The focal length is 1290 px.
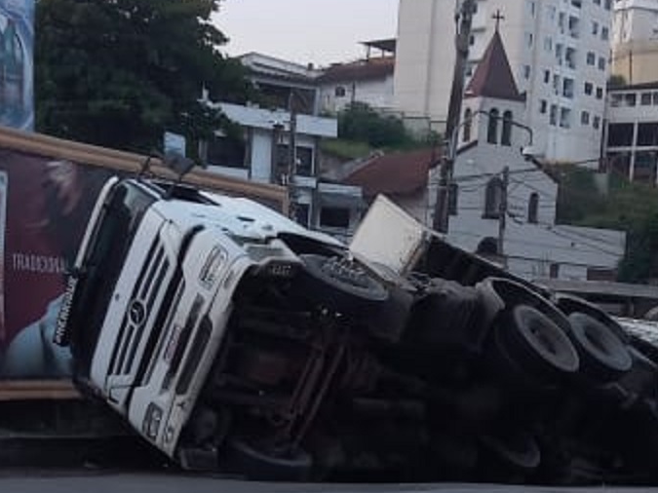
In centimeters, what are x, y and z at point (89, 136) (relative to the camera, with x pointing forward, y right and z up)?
(2319, -432, 197)

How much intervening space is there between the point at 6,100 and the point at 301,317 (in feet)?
30.5

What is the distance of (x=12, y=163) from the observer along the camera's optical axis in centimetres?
1257

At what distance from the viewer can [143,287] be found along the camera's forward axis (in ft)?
34.2

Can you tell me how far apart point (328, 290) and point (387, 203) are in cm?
301

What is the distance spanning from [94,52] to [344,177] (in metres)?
46.8

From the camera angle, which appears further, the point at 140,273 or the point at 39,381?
the point at 39,381

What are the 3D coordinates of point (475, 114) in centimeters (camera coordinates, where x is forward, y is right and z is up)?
(6358, 725, 655)

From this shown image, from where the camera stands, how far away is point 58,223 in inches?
515

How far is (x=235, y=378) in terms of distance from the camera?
33.3 ft

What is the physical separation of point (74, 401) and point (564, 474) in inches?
195

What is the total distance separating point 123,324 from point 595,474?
492 centimetres

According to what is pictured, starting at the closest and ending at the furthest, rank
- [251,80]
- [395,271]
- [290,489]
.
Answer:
[290,489], [395,271], [251,80]

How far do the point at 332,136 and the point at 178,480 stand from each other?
5394 centimetres

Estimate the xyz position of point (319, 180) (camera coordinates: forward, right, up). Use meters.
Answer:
(58.20, -0.44, 2.98)

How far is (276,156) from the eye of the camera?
2262 inches

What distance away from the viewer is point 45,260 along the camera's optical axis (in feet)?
42.6

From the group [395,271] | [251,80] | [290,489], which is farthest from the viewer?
[251,80]

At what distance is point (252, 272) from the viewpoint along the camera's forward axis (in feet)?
32.2

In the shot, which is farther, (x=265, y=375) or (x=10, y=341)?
(x=10, y=341)

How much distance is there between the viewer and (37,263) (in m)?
12.9

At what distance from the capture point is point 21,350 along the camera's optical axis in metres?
12.6

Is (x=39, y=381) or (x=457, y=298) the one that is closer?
(x=457, y=298)
